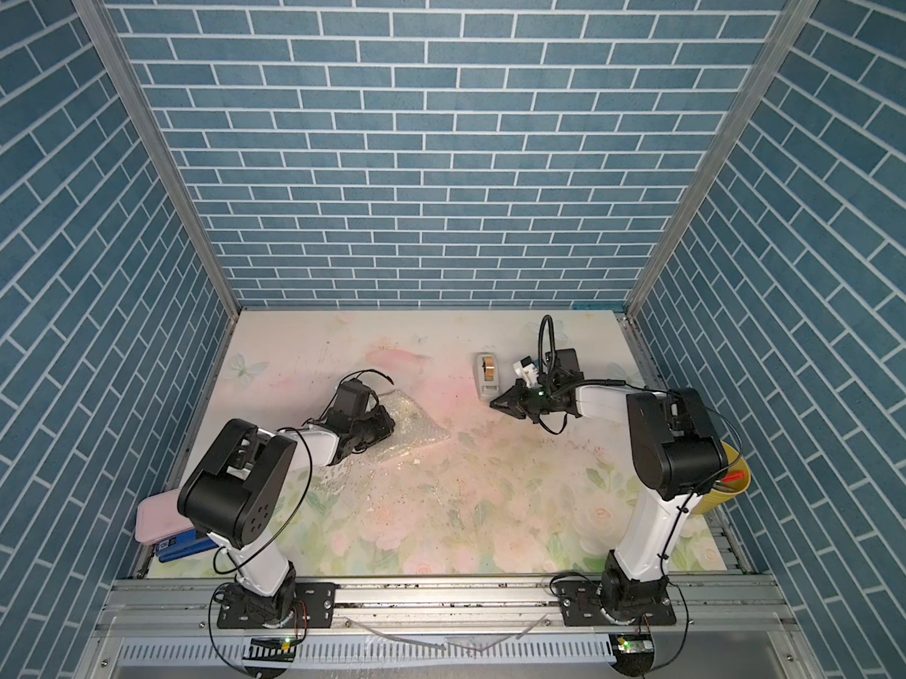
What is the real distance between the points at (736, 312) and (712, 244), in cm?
17.6
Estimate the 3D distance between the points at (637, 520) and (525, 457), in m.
0.35
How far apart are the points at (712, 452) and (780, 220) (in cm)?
52.0
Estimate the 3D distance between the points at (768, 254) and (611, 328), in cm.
45.5
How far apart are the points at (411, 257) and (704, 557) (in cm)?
92.5
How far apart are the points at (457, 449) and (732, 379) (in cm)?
60.2
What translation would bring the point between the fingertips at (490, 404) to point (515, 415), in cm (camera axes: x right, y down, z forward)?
4.6, 1.6, -5.9
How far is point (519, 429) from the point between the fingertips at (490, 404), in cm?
9.2
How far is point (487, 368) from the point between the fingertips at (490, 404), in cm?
9.8
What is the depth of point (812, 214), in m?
0.70
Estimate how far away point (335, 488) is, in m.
0.89
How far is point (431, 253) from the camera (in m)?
1.12
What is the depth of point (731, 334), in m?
0.88
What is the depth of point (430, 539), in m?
0.83
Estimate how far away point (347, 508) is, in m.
0.86
